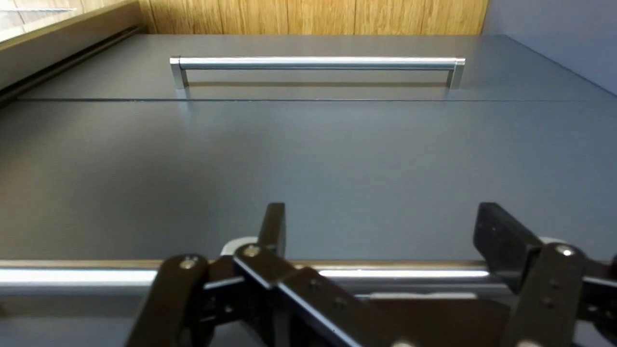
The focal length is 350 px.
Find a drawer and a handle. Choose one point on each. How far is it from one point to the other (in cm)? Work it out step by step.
Drawer: at (508, 73), depth ≈ 46.9 cm
Handle: at (450, 64), depth ≈ 40.7 cm
Offset in the image plane ≈ 10.2 cm
Depth offset = 46.9 − 40.7 = 6.2 cm
Straight-line distance = √(offset in the image plane² + depth offset²) = √(10.2² + 6.2²) = 11.9 cm
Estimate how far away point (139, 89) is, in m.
0.431
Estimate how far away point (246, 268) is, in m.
0.107
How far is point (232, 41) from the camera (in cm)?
62.6
